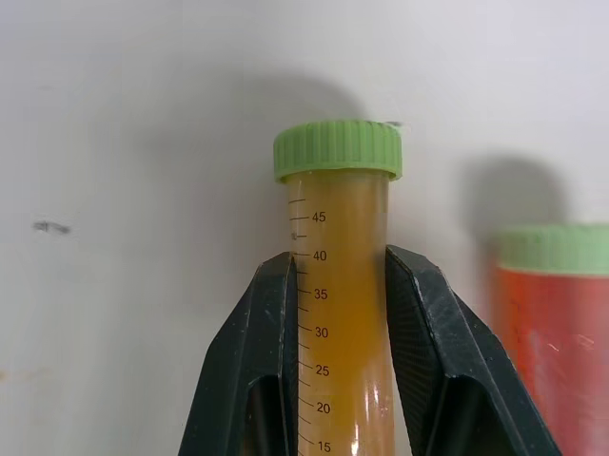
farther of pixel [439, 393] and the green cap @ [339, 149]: green cap @ [339, 149]
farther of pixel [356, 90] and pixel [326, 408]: pixel [356, 90]
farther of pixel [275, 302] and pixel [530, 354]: pixel [530, 354]
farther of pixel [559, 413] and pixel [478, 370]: pixel [559, 413]
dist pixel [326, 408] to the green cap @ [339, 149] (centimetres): 6.2
